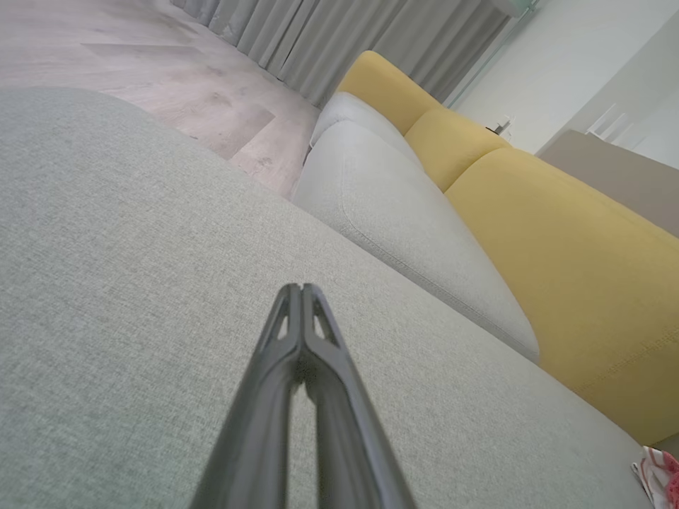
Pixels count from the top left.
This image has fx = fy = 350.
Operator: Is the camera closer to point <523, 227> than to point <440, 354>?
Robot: no
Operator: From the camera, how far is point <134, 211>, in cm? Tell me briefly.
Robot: I'd say 21 cm.
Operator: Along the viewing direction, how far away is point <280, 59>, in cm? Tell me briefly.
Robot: It's 318 cm away.
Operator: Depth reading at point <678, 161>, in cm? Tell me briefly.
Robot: I'd say 144 cm.
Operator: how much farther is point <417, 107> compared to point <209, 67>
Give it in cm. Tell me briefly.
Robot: 56 cm farther.
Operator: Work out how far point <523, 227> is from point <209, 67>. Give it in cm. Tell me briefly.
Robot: About 196 cm.
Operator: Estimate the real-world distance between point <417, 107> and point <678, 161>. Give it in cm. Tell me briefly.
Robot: Straight line: 156 cm.
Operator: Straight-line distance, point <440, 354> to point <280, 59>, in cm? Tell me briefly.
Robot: Just about 348 cm.
